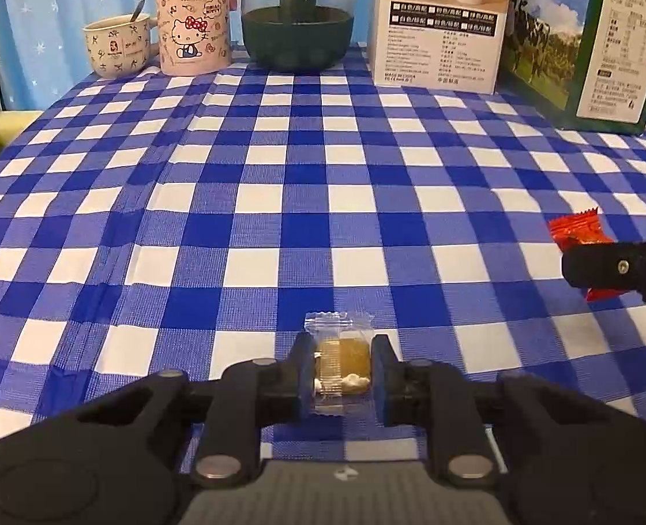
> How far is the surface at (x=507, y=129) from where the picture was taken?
34.3 cm.
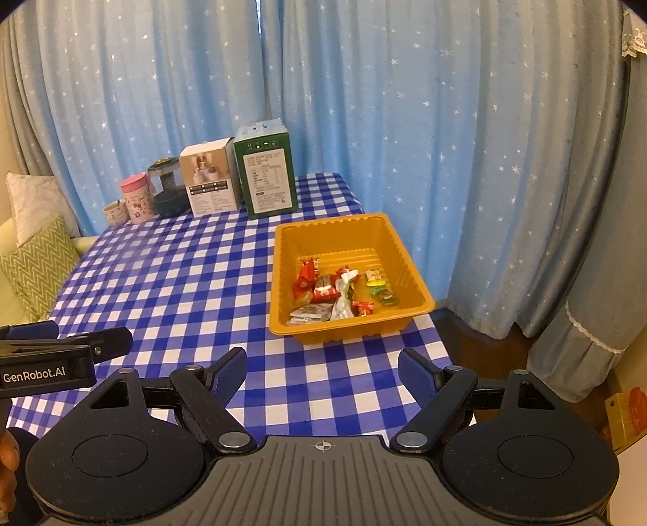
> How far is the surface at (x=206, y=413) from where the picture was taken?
6.6 cm.
